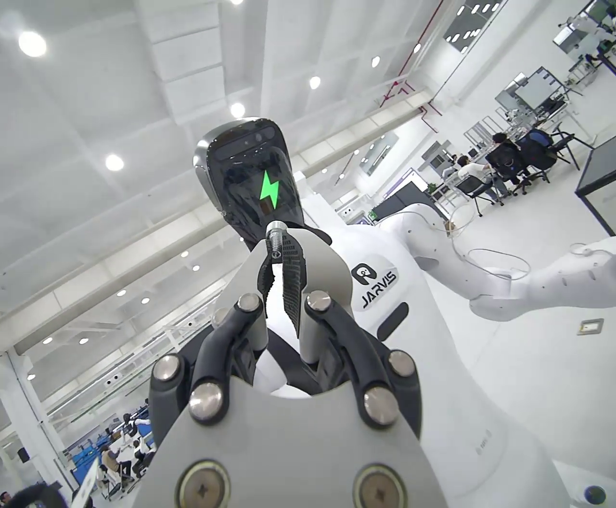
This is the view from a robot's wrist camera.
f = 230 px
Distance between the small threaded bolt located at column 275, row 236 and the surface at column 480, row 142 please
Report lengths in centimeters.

737.7 cm

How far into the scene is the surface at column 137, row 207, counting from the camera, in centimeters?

399.9 cm

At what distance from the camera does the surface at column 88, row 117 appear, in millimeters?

2641 mm

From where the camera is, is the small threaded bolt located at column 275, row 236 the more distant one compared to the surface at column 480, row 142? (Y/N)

N

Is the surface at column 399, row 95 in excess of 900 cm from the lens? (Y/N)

N

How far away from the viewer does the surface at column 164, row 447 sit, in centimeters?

5.0 cm

